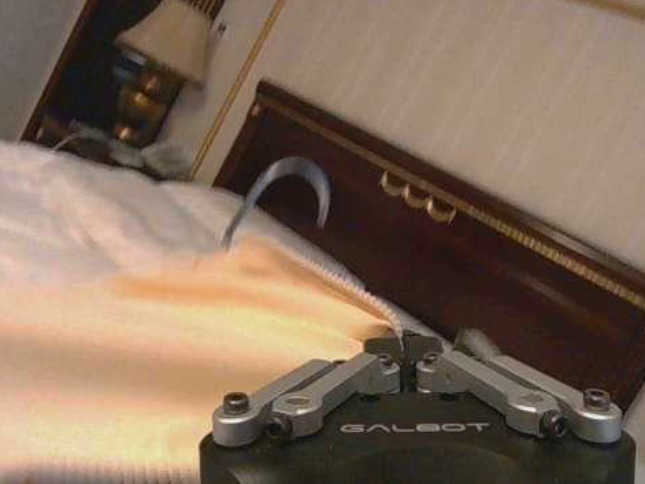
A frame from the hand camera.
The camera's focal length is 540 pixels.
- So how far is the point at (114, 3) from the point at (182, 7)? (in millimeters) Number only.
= 1266
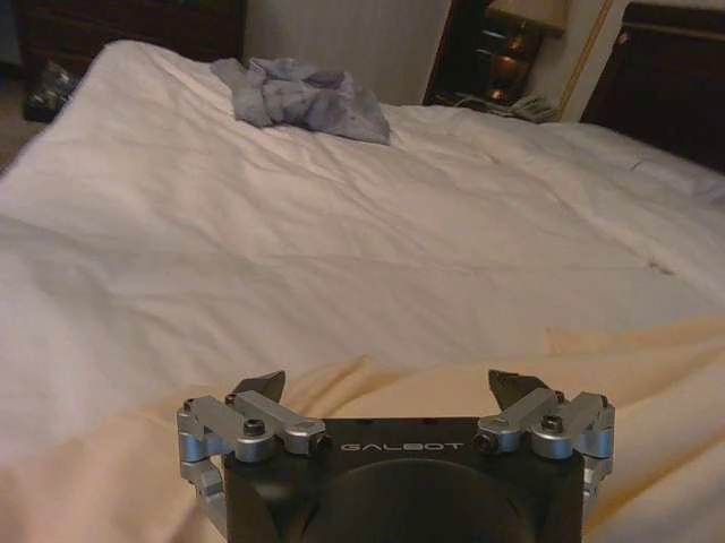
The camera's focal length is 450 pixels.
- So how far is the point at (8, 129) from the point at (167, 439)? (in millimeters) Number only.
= 2641
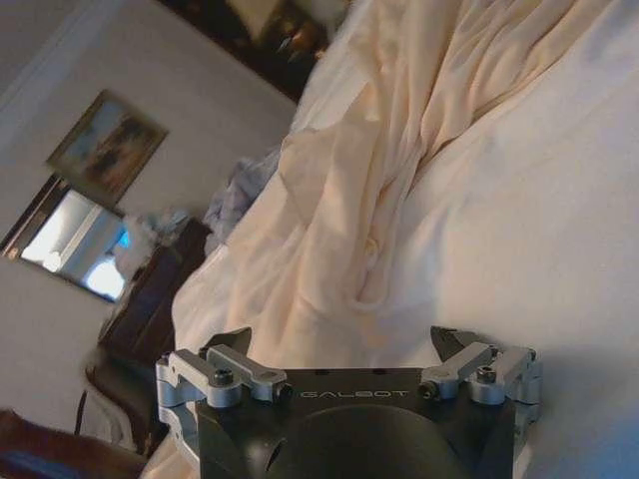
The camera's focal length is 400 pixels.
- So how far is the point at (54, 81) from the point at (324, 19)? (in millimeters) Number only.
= 2350
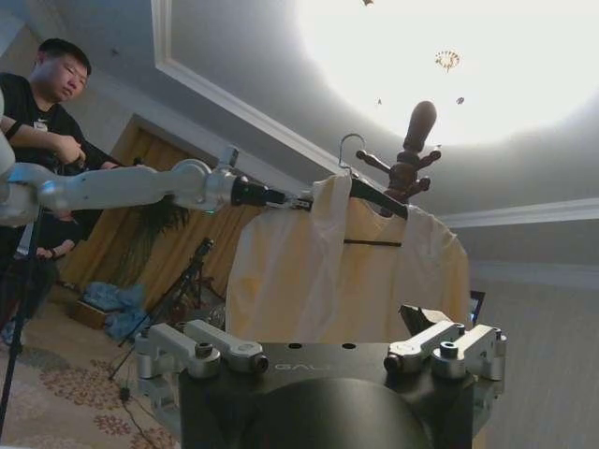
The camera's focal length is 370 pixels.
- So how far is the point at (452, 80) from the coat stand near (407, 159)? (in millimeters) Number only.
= 1392
